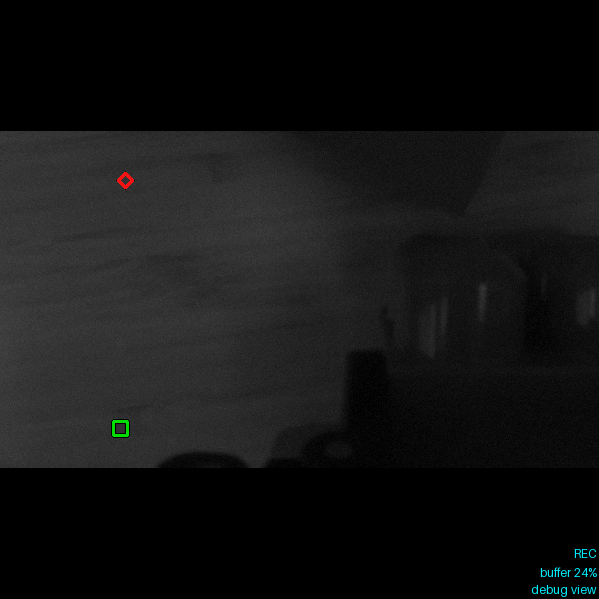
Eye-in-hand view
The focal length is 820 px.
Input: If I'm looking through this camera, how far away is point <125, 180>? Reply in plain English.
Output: Depth: 209 mm.
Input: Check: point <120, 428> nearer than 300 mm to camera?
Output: yes
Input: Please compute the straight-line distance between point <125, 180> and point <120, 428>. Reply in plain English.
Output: It's about 65 mm.
